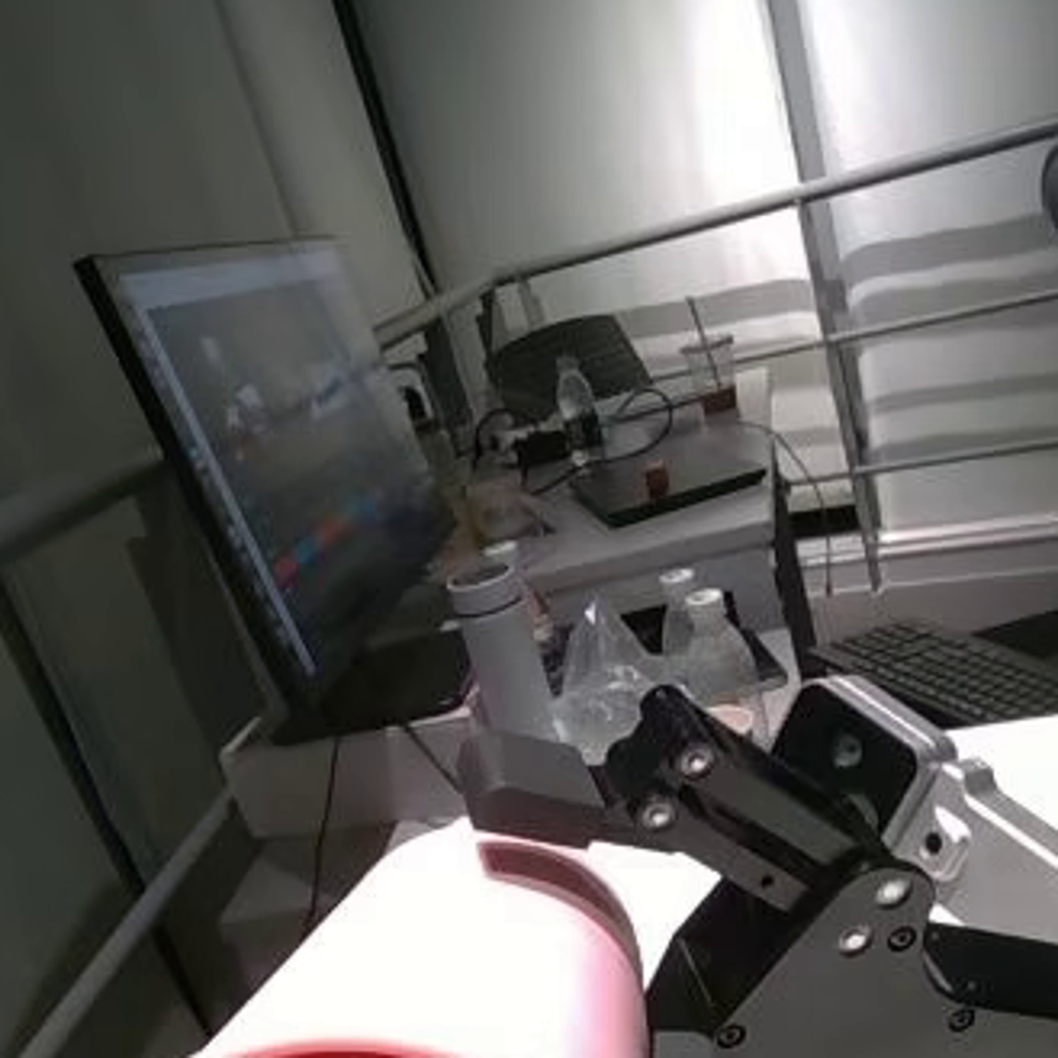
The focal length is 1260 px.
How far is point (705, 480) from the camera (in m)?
1.652
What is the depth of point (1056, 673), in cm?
117.2
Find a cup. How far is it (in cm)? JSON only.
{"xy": [458, 1024], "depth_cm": 13.4}
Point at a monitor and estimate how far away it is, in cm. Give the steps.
Position in the image: (249, 355)
Endpoints: (201, 249), (378, 621)
Size in pixels = √((378 - 201)² + (621 - 249)²) = 412 px
Real size ≈ 36.3 cm
Distance = focal length · real size / size in pixels = 1260 · 36.3 / 412 = 111.0 cm
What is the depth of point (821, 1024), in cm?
21.3
